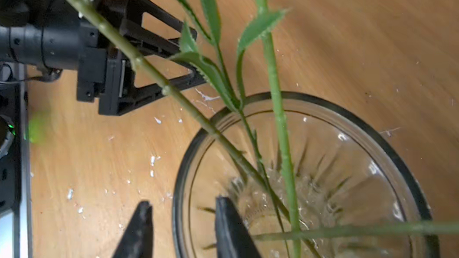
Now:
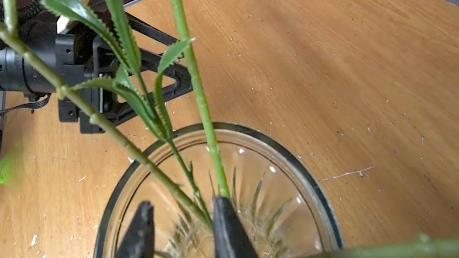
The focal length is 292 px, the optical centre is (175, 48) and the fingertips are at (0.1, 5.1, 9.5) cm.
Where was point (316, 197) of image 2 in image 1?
[395, 167]
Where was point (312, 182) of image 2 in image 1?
[389, 152]
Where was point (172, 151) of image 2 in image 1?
[239, 119]
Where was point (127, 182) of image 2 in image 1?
[194, 151]
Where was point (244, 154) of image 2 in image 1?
[309, 122]
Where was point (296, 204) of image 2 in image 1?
[369, 172]
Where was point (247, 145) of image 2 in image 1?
[312, 113]
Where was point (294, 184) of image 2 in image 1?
[368, 153]
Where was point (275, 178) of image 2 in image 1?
[344, 147]
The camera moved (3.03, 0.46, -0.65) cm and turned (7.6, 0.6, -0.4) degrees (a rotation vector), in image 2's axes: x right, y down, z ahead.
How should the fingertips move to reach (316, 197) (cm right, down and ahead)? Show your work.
Match in image 1: (395, 167)
Lens distortion: small
With the camera's turn undone = (395, 167) rotated by (-7.6, -0.6, 0.4) degrees = (404, 215)
Disparity in x = 404 − 316 = 88 px
Pixels from centre = 404 − 175 = 229 px
Depth = (focal length × move right − pixels from centre × move ahead) ÷ disparity = (292 × 3.03 − 229 × (-0.65)) ÷ 88 = (884.76 − (-148.85)) ÷ 88 = 1033.61 ÷ 88 = 11.7 cm
Right of the camera ≈ 5.6 cm
Down from the camera ≈ 5.6 cm
From the fingertips = (right, down, depth) − fingertips = (5.6, 5.6, 11.7) − (0.1, 5.1, 9.5) = (5.5, 0.5, 2.2) cm
Would the fingertips close on that exact spot? no
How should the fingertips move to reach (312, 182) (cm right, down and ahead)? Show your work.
Match in image 1: (389, 152)
Lens distortion: small
With the camera's turn undone = (389, 152) rotated by (-7.6, -0.6, 0.4) degrees = (396, 199)
Disparity in x = 396 − 312 = 84 px
Pixels from centre = 396 − 175 = 221 px
Depth = (focal length × move right − pixels from centre × move ahead) ÷ disparity = (292 × 3.03 − 221 × (-0.65)) ÷ 84 = (884.76 − (-143.65)) ÷ 84 = 1028.41 ÷ 84 = 12.2 cm
Right of the camera ≈ 5.7 cm
Down from the camera ≈ 5.3 cm
From the fingertips = (right, down, depth) − fingertips = (5.7, 5.3, 12.2) − (0.1, 5.1, 9.5) = (5.6, 0.2, 2.7) cm
Would the fingertips close on that exact spot? no
